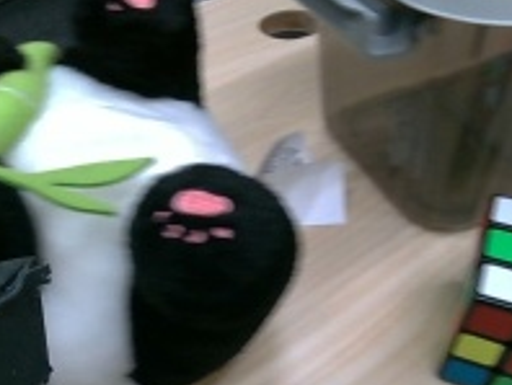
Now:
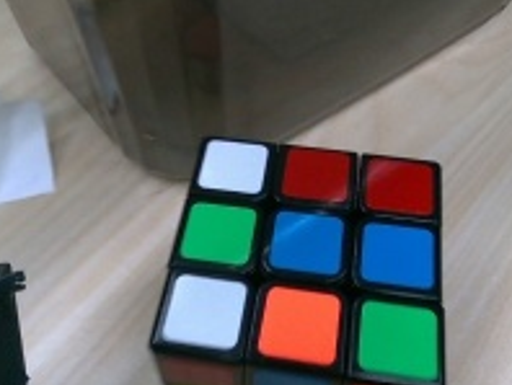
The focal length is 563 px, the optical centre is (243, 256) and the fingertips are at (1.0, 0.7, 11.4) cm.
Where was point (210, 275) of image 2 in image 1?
[506, 268]
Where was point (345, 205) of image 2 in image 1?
out of view
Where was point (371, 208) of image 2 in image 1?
out of view
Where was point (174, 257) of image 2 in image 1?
[482, 256]
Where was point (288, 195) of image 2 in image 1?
out of view
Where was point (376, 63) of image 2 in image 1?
out of view
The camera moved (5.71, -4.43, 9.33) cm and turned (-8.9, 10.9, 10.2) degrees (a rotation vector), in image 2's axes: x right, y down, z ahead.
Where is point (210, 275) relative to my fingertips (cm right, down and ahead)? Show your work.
Same point in image 1: (506, 268)
Lens distortion: small
Without the rotation = (506, 268) rotated by (8.9, -10.9, -10.2) degrees = (378, 147)
Disparity in x = 378 − 210 = 168 px
Pixels from centre = 378 − 243 = 135 px
Depth = (focal length × move right − pixels from centre × move ahead) / disparity = (563 × 5.71 − 135 × 9.33) / 168 = (3214.73 − 1259.55) / 168 = 1955.18 / 168 = 11.6 cm
Right of the camera = (x − centre x) × depth / focal length = (210 − 243) × 11.6 / 563 = -0.7 cm
Down from the camera = (y − centre y) × depth / focal length = (275 − 256) × 11.6 / 563 = 0.4 cm
Offset = (right, down, depth) − fingertips = (-0.7, 0.4, 11.6) − (1.0, 0.7, 11.4) = (-1.7, -0.3, 0.2) cm
Between the fingers? yes
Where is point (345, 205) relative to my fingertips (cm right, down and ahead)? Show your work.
Same point in image 1: out of view, so can't triangulate
Estimated depth ≈ 12.2 cm
Right of the camera = (x − centre x) × depth / focal length = (345 − 243) × 12.2 / 563 = 2.2 cm
Down from the camera = (y − centre y) × depth / focal length = (205 − 256) × 12.2 / 563 = -1.1 cm
Offset = (right, down, depth) − fingertips = (2.2, -1.1, 12.2) − (1.0, 0.7, 11.4) = (1.2, -1.8, 0.8) cm
Between the fingers? maybe
